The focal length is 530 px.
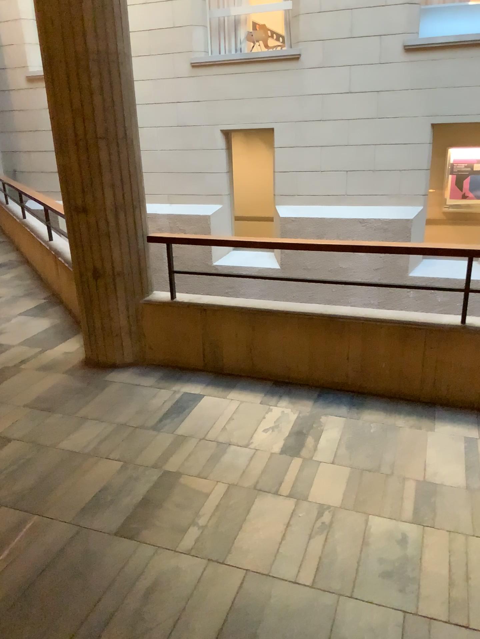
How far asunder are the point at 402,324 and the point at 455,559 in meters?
1.39

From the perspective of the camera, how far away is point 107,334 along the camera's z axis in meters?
3.69

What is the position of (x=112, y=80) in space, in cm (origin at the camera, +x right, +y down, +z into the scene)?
(-77, -141, 321)

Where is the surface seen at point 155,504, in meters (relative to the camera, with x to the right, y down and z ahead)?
(-0.37, 0.86, 2.37)

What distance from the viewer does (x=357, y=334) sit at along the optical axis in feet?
10.6

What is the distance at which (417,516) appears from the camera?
224cm

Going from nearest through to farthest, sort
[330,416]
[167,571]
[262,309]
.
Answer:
[167,571] < [330,416] < [262,309]

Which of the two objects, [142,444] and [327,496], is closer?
[327,496]

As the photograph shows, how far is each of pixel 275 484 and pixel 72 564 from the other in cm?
93

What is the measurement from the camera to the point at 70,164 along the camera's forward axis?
332cm

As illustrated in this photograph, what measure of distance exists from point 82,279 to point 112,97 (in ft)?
3.80

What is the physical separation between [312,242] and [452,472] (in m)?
1.45

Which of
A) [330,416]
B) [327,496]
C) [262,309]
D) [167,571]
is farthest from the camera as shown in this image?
[262,309]

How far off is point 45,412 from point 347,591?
2.05 meters

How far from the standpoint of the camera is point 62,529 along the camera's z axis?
2.23 m

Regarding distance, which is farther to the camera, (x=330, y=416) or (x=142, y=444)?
(x=330, y=416)

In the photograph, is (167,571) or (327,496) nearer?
(167,571)

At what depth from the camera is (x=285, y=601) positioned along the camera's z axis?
1.87m

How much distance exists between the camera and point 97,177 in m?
3.31

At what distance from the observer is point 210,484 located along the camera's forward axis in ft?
8.17

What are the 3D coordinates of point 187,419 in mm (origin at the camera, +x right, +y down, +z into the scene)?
(-297, 617, 3057)

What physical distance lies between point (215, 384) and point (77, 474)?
1128mm

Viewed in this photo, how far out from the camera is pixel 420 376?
3.15 meters
